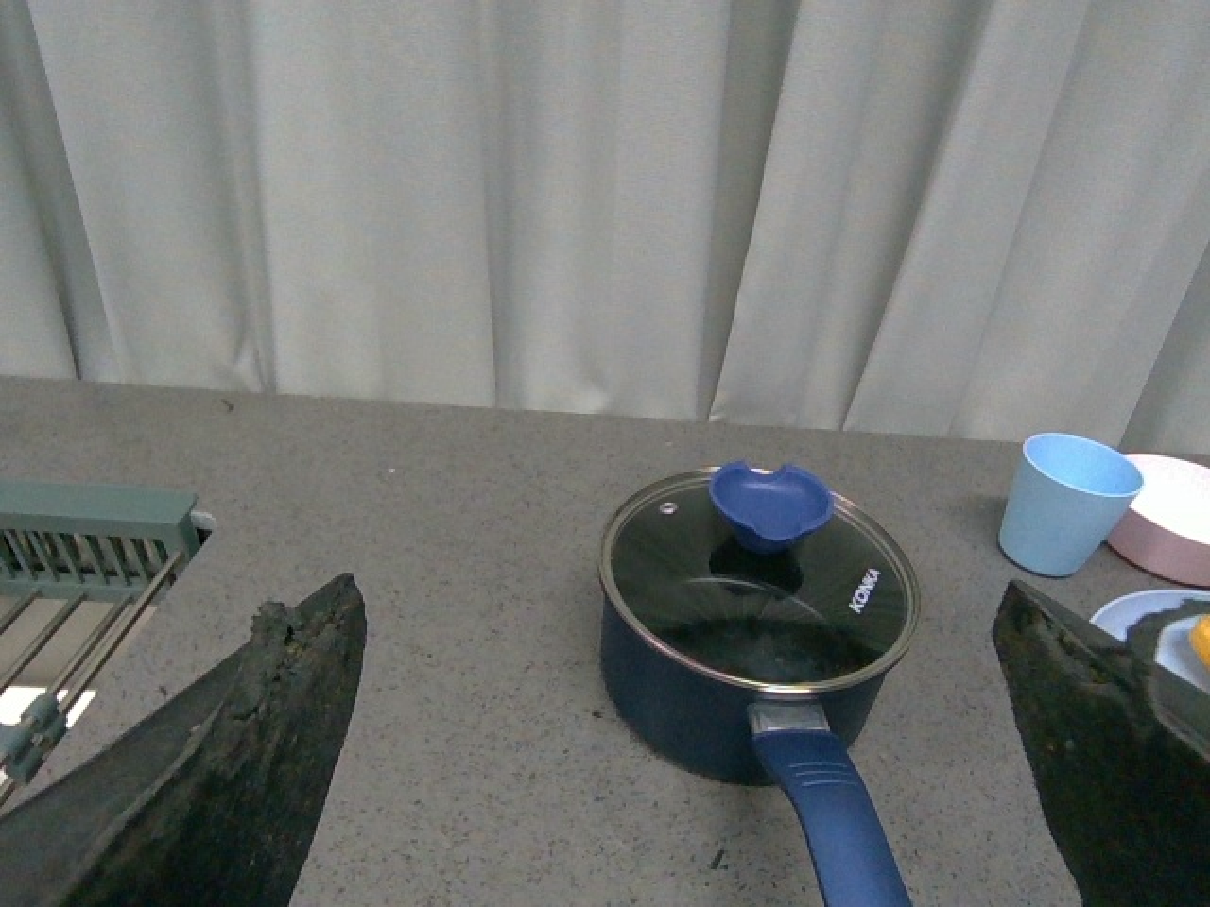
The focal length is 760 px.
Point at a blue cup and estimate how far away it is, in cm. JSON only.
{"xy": [1061, 499], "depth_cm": 51.1}
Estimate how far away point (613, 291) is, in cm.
63.4
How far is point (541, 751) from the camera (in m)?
0.400
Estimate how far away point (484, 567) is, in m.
0.522
